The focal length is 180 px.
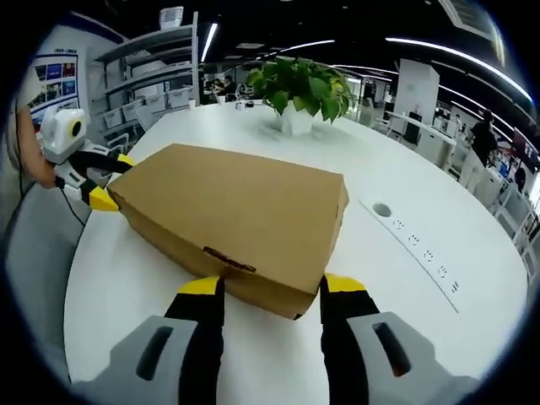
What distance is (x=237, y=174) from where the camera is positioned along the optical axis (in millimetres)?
193

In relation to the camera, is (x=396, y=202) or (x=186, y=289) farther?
(x=396, y=202)

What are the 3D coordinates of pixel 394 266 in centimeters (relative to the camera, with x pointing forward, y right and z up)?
(19.6, 17.6, -9.5)

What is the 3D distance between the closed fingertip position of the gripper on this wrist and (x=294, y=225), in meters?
0.037

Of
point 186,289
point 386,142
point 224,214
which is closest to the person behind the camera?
point 186,289

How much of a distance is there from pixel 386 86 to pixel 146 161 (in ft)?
20.964

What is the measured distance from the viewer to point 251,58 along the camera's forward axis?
5.029 m

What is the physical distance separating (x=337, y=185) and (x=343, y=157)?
1.117 feet

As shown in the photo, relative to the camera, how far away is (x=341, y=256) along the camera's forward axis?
21.8 cm

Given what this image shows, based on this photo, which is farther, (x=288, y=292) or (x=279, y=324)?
(x=279, y=324)

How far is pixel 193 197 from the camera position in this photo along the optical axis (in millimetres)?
162

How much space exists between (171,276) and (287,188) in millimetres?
178

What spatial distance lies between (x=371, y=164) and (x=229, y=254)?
1.575 feet

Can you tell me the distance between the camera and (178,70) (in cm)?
154.1

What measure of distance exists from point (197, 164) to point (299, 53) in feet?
22.698

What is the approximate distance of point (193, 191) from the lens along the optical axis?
0.551 ft

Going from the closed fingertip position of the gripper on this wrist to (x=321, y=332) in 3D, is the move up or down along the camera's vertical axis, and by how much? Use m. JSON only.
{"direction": "down", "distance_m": 0.081}

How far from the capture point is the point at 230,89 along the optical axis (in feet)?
15.414

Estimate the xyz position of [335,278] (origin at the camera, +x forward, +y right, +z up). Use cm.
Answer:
(9.6, 3.9, -4.8)

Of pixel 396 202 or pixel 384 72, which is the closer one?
pixel 396 202

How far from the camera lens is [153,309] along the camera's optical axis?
0.144m

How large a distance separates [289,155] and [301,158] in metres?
0.034

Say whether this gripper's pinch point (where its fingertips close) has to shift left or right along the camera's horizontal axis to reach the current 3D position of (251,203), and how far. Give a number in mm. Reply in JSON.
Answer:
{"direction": "left", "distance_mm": 29}

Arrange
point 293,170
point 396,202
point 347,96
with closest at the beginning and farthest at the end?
1. point 293,170
2. point 396,202
3. point 347,96

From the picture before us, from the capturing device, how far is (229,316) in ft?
0.503

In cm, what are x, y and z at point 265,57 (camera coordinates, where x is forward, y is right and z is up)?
(507.4, -21.1, 526.1)

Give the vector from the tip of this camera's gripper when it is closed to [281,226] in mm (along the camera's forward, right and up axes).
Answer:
(7, -3, 35)
